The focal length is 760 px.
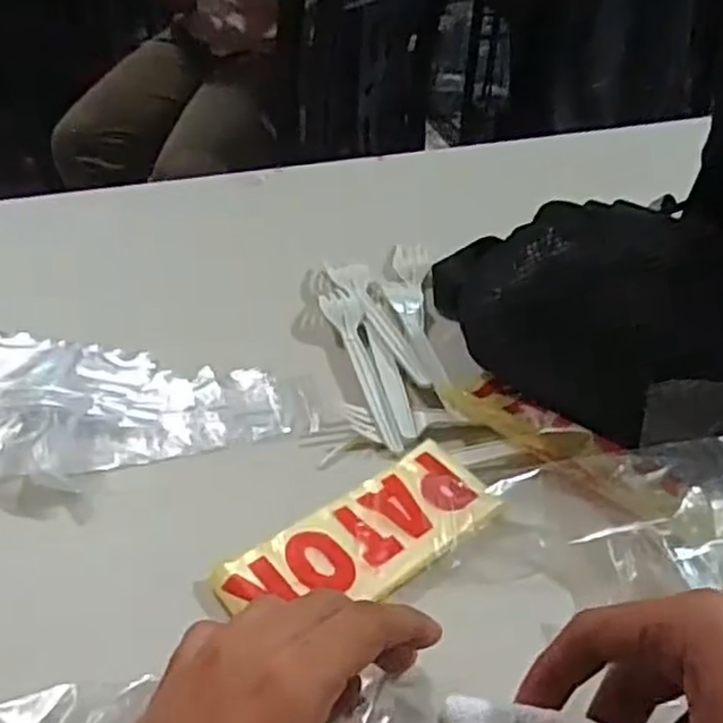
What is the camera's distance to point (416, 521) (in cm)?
34.3

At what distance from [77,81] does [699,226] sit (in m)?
1.50

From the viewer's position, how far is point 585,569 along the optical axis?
12.97 inches

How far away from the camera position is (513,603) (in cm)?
32.7

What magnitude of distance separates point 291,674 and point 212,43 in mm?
1216

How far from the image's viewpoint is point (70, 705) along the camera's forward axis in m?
0.28

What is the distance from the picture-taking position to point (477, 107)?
1.32m

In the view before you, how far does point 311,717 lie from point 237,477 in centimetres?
17.4

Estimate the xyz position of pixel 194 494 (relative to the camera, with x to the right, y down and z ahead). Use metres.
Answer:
(-0.081, 0.065, 0.368)

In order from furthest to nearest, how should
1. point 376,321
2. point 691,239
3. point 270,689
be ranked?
point 376,321 → point 691,239 → point 270,689

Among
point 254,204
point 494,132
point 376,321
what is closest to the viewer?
point 376,321

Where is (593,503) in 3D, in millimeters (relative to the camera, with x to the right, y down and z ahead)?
(106, 65, 346)

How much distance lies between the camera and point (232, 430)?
0.41 metres

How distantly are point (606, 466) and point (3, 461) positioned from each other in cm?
28.6

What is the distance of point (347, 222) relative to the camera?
676 mm

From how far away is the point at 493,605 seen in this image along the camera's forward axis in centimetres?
32.7

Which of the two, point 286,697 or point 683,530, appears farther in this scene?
point 683,530

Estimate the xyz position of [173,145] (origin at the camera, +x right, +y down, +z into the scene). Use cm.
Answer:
(-29.2, -33.6, 118.2)

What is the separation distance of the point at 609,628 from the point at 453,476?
0.13 meters

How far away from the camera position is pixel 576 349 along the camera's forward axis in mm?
409

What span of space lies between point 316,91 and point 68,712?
1.00m

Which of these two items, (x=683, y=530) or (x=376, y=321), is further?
(x=376, y=321)

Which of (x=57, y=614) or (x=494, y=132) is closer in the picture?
(x=57, y=614)
